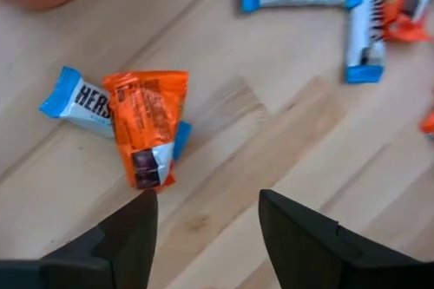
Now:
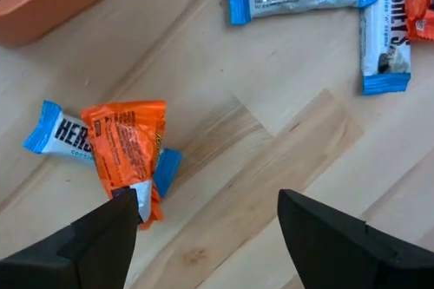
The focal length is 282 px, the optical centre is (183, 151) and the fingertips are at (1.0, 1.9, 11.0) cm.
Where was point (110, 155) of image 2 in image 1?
[133, 120]
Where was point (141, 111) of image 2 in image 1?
[165, 79]
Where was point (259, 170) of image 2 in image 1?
[259, 145]
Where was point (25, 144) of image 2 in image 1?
[42, 107]
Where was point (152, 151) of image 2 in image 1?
[176, 115]
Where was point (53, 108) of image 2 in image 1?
[72, 75]
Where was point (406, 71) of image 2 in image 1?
[380, 65]
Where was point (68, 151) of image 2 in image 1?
[87, 116]
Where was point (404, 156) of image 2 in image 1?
[375, 138]
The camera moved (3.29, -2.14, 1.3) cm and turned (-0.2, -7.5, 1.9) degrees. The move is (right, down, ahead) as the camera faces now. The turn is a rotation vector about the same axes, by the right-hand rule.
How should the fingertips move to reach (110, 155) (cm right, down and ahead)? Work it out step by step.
Match in image 1: (133, 120)
Lens distortion: small
Corrected for the turn = (133, 120) rotated by (0.2, 7.5, -1.9) degrees = (169, 121)
Parallax in x = 169 - 110 = 59 px
Pixels from centre = 169 - 183 = -14 px
Depth = (focal length * move right - pixels from centre * move ahead) / parallax = (282 * 3.29 - (-14) * 1.3) / 59 = (927.78 - (-18.2)) / 59 = 945.98 / 59 = 16.0 cm
Right of the camera = (x - centre x) * depth / focal length = (110 - 183) * 16.0 / 282 = -4.1 cm
Down from the camera = (y - centre y) * depth / focal length = (155 - 151) * 16.0 / 282 = 0.2 cm
From the fingertips = (right, down, depth) - fingertips = (-4.1, 0.2, 16.0) - (1.0, 1.9, 11.0) = (-5.1, -1.7, 5.0) cm
Between the fingers? no
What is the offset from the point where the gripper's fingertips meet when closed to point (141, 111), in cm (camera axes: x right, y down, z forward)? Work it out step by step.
Match in image 1: (165, 79)
Lens distortion: small
Corrected for the turn = (165, 79) rotated by (0.2, 7.5, -1.9) degrees = (200, 78)
Parallax in x = 200 - 141 = 59 px
Pixels from centre = 200 - 183 = 17 px
Depth = (focal length * move right - pixels from centre * move ahead) / parallax = (282 * 3.29 - 17 * 1.3) / 59 = (927.78 - 22.1) / 59 = 905.68 / 59 = 15.4 cm
Right of the camera = (x - centre x) * depth / focal length = (141 - 183) * 15.4 / 282 = -2.3 cm
Down from the camera = (y - centre y) * depth / focal length = (111 - 151) * 15.4 / 282 = -2.2 cm
From the fingertips = (right, down, depth) - fingertips = (-2.3, -2.2, 15.4) - (1.0, 1.9, 11.0) = (-3.3, -4.1, 4.4) cm
Between the fingers? no
